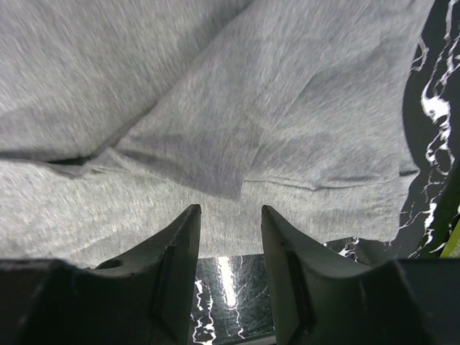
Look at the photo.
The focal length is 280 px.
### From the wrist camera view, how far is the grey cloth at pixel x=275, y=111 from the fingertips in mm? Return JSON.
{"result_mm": 68}

